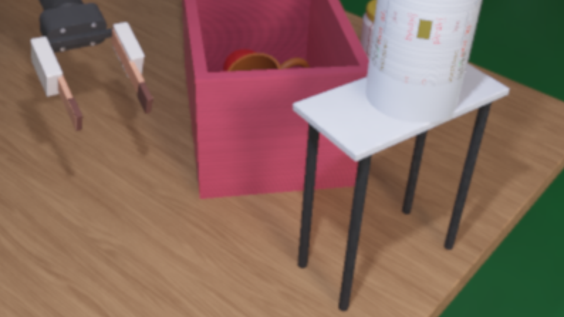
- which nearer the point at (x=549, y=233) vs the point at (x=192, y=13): The point at (x=192, y=13)
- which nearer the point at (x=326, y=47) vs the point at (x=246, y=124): The point at (x=246, y=124)
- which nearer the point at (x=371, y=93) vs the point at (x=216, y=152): The point at (x=371, y=93)
